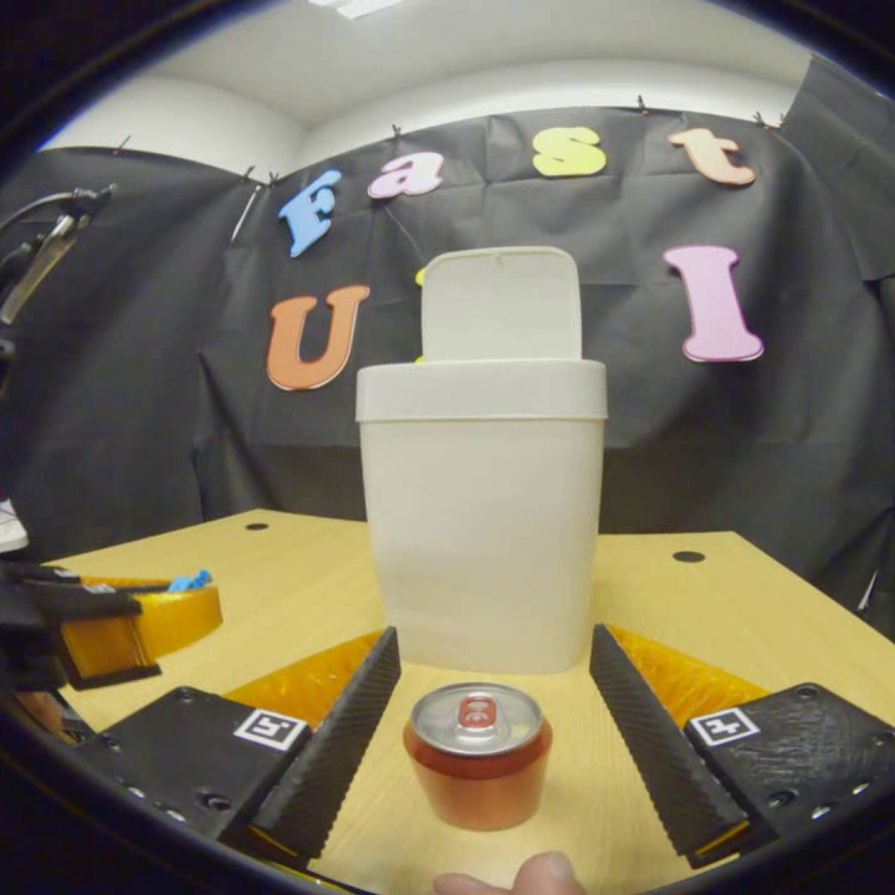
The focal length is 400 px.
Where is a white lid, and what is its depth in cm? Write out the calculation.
Position in the image: (449, 389)
Edges: (357, 391), (604, 389)
Size in pixels = √((604 − 357)² + (391 − 389)²) = 247 px
Physical size ≈ 18.9 cm
Depth = focal length × physical size / size in pixels = 400 × 18.9 / 247 = 30.6 cm
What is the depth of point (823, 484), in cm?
60.4
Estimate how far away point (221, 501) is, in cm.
99.2
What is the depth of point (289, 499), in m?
0.934
